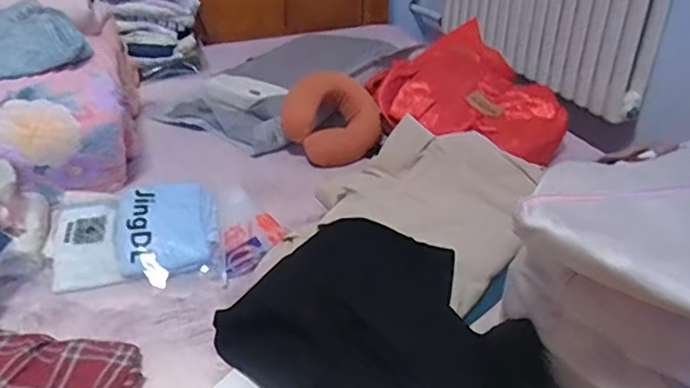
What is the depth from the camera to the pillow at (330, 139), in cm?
139.3
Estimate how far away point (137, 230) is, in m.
0.984
